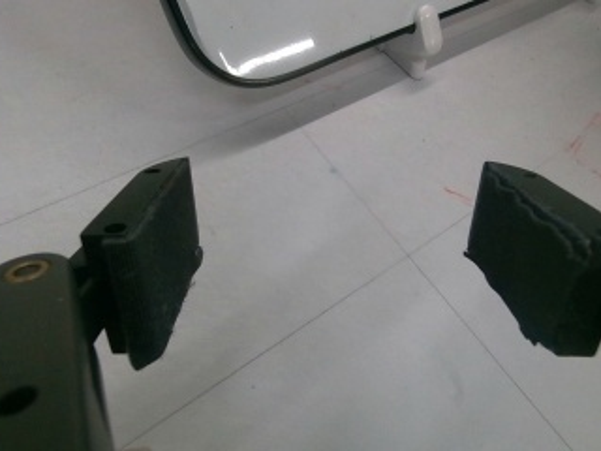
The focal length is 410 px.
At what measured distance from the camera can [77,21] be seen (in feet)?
0.691

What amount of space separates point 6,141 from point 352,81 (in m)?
0.159

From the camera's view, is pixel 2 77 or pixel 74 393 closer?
pixel 74 393

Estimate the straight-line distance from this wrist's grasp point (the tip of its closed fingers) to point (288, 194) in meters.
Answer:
0.067

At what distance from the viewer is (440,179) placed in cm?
18.6

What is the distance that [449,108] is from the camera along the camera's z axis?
0.209 m

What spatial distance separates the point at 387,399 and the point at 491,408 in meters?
0.037

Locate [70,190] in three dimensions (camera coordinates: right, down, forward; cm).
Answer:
(-9.1, -1.4, 16.2)

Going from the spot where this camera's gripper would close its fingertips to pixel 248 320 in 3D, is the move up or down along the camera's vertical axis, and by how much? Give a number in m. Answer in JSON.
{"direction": "down", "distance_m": 0.038}

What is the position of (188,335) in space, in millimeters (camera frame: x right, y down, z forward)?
(-38, 38, 140)

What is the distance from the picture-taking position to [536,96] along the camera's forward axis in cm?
22.2

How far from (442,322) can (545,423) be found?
4.7cm

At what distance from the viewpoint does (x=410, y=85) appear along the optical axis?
215 mm

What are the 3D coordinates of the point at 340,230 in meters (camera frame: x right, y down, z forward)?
(0.017, 0.002, 0.167)

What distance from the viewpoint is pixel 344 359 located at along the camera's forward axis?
0.142m

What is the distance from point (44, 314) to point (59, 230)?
0.104m

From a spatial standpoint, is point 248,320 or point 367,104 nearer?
point 248,320

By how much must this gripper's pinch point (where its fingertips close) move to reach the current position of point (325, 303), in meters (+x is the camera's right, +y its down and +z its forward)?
(0.002, 0.033, 0.043)

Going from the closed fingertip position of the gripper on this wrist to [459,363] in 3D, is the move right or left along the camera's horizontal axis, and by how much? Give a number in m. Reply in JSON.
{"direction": "right", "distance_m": 0.050}

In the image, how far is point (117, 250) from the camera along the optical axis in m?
0.074

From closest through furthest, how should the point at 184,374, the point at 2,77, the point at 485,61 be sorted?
the point at 184,374 < the point at 2,77 < the point at 485,61

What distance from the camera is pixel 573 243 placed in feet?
0.239

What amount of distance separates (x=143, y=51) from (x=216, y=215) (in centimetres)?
10.3

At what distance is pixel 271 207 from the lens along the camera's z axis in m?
0.169

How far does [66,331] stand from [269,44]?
0.136 m

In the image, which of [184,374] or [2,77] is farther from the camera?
[2,77]

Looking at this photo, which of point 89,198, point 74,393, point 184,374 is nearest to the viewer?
point 74,393
